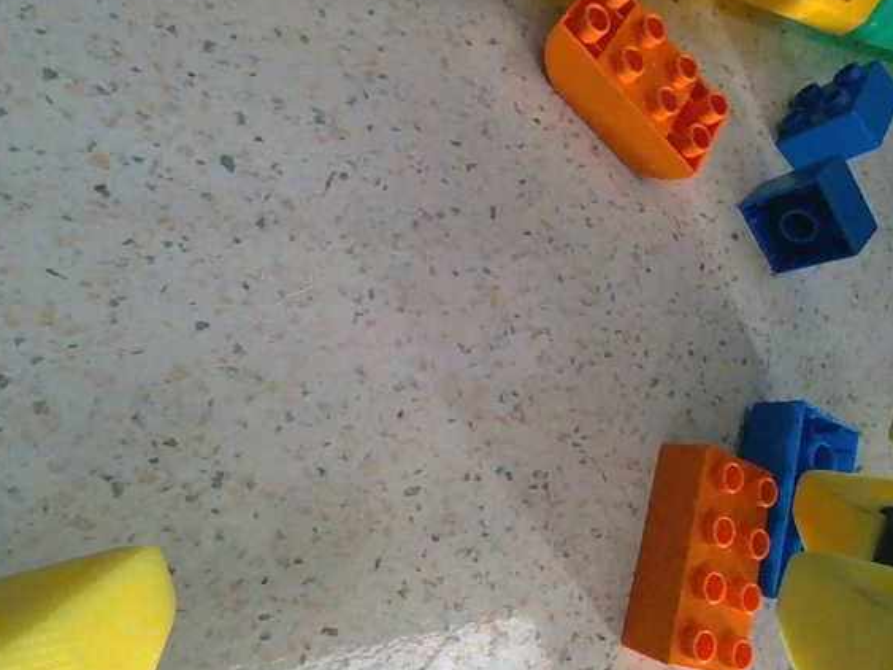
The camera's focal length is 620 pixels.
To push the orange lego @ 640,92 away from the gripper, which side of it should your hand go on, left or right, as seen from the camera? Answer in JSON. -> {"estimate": "left"}
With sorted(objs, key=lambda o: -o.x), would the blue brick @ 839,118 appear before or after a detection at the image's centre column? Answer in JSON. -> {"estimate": "before"}
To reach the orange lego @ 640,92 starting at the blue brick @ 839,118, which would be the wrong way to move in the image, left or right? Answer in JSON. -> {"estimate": "right"}
